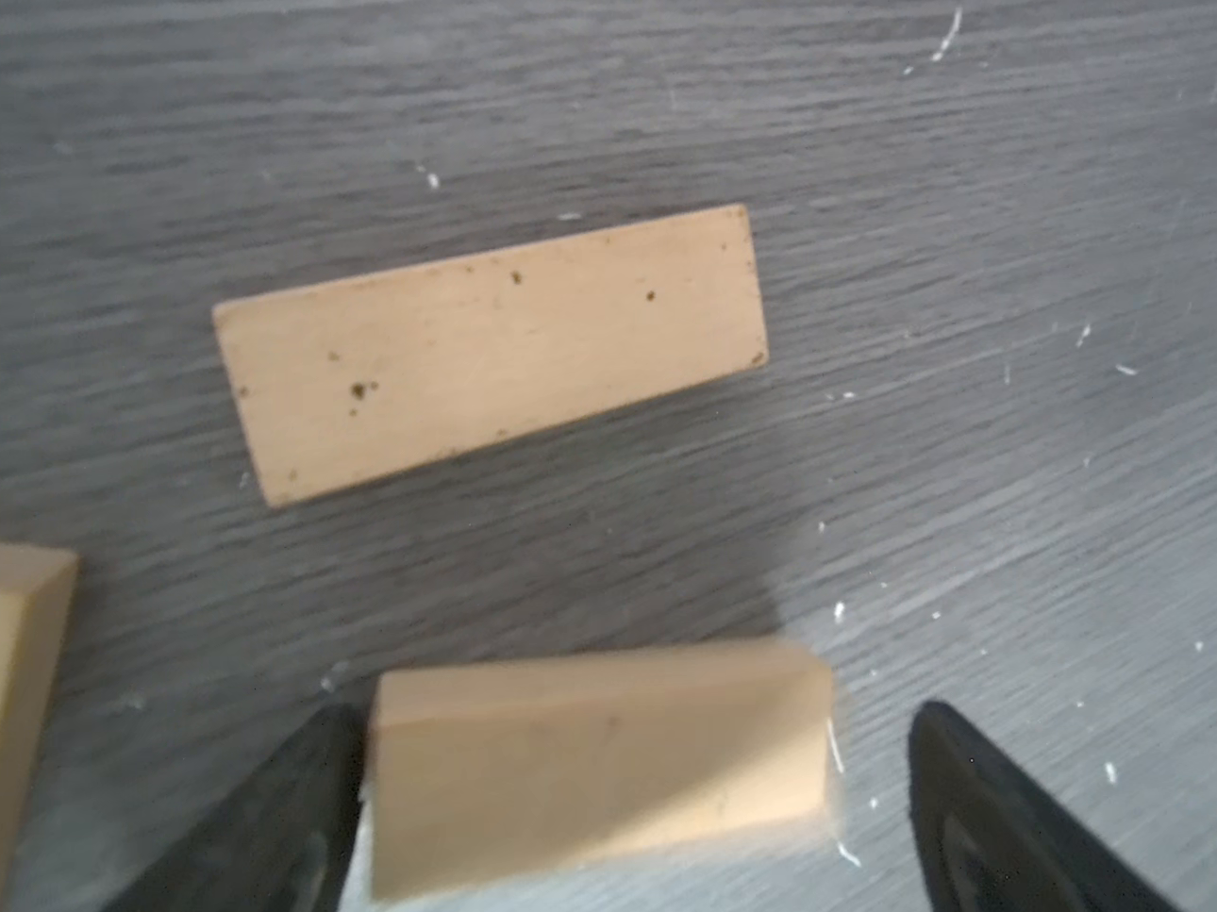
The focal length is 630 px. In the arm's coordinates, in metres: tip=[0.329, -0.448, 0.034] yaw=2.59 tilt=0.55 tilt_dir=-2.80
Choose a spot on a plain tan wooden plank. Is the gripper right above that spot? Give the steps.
Plain tan wooden plank: pixel (596, 762)
Going straight down, the gripper lands at: (622, 746)
Error right in the image: about -0.006 m
Error up in the image: about 0.001 m
Image right, in the arm's axes = (cos(yaw), sin(yaw)) = (cos(2.59), sin(2.59)) = (-0.852, 0.524)
Image up, in the arm's axes = (-sin(yaw), cos(yaw)) = (-0.524, -0.852)
Move = error right * image right + error up * image up = -0.006 * (-0.852, 0.524) + 0.001 * (-0.524, -0.852) = (0.005, -0.004) m
Target = tip + move = (0.329, -0.448) + (0.005, -0.004) = (0.334, -0.452) m
Length of the move = sqrt(0.005^2 + (-0.004)^2) = 0.006 m
Lined up (within 0.02 m)? 0.006 < 0.02, so yes
